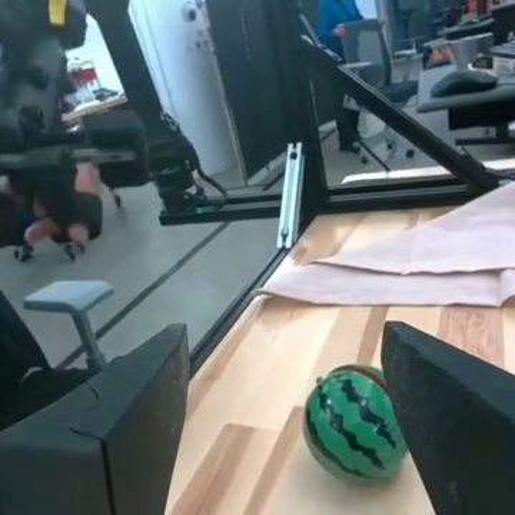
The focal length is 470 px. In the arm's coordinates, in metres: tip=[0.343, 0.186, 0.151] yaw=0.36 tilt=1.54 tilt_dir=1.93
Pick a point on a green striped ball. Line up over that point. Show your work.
Green striped ball: pixel (352, 435)
Spot straight below the gripper: below the image
Offset right in the image ≈ 0.025 m
Offset up in the image ≈ 0.092 m
Image right, in the arm's axes = (cos(yaw), sin(yaw)) = (cos(0.36), sin(0.36)) = (0.936, 0.352)
Image up, in the arm's axes = (-sin(yaw), cos(yaw)) = (-0.352, 0.936)
Move = offset right · image right + offset up · image up = 0.025 · (0.936, 0.352) + 0.092 · (-0.352, 0.936) = (-0.009, 0.095) m
New position = tip + move = (0.343, 0.186) + (-0.009, 0.095) = (0.334, 0.281) m
Distance to move = √((-0.009)² + 0.095²) = 0.095 m
Already lined up (within 0.02 m)? 0.095 ≥ 0.02, so no
